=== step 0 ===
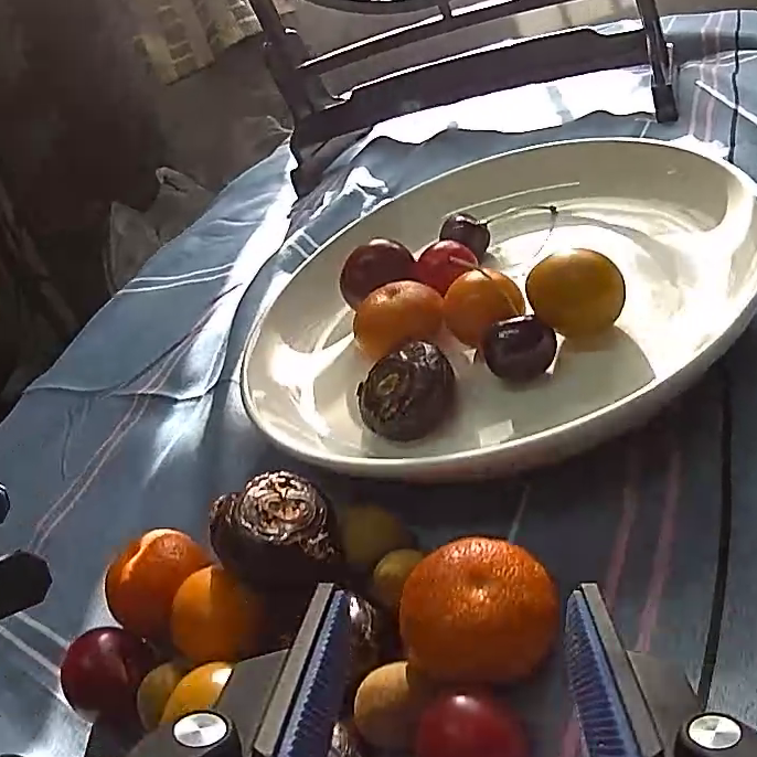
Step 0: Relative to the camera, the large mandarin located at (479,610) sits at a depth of 6.9 inches.
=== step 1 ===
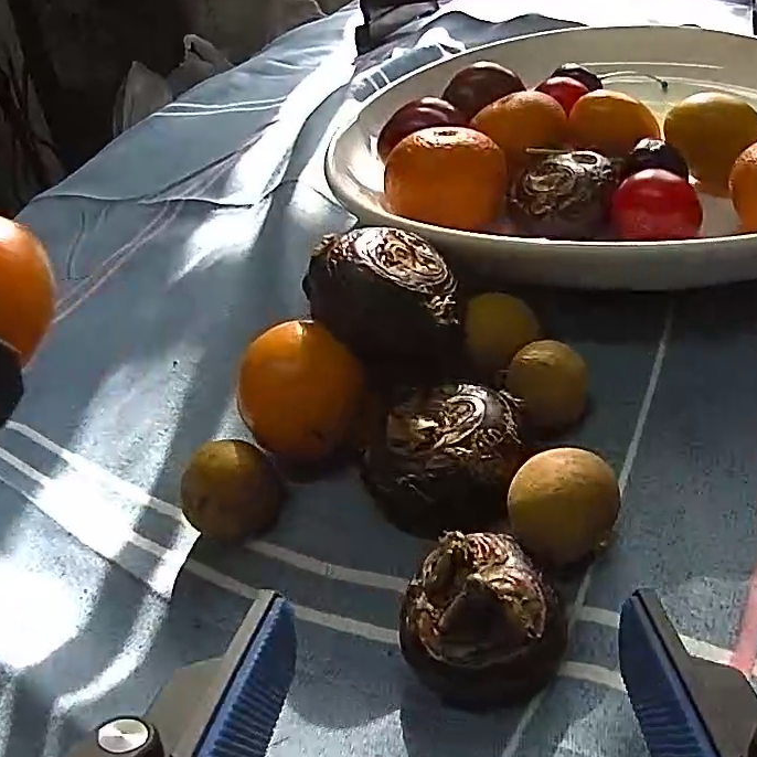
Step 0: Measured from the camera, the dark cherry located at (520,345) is 10.6 inches away.
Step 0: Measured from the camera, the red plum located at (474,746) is 6.1 inches away.
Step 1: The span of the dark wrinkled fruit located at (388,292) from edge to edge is 1.6 inches.
